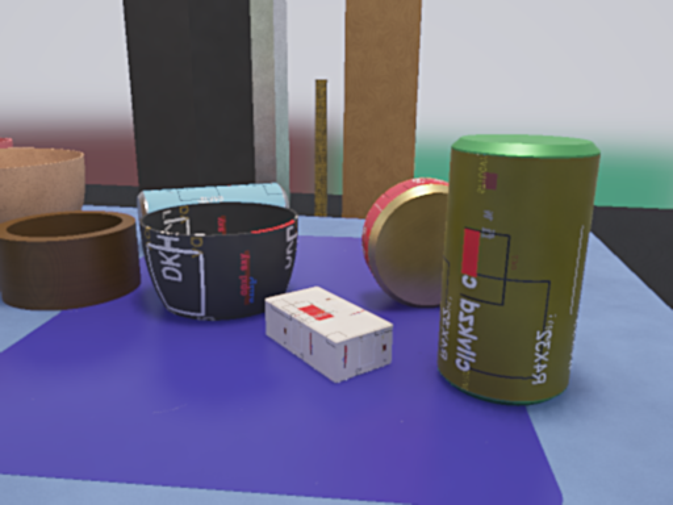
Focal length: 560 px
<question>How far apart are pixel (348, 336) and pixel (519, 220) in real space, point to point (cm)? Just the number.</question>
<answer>10</answer>
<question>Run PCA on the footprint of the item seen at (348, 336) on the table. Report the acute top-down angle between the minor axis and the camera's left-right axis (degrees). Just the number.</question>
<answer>36</answer>
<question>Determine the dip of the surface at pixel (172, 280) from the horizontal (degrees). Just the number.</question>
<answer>80</answer>
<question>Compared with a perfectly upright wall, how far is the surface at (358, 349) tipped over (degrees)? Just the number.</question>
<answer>0</answer>
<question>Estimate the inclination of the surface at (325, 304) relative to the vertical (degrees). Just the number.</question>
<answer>90</answer>
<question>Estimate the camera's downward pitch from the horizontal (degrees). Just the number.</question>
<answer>16</answer>
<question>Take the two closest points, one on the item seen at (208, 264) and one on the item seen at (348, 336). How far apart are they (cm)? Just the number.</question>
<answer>2</answer>
